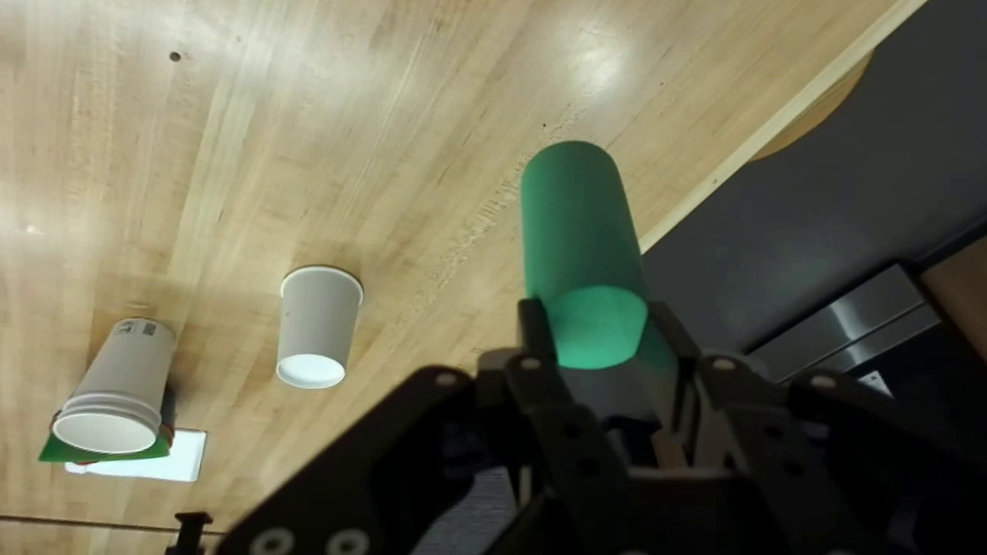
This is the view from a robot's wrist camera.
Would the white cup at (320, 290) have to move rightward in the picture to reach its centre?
yes
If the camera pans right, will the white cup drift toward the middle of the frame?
no
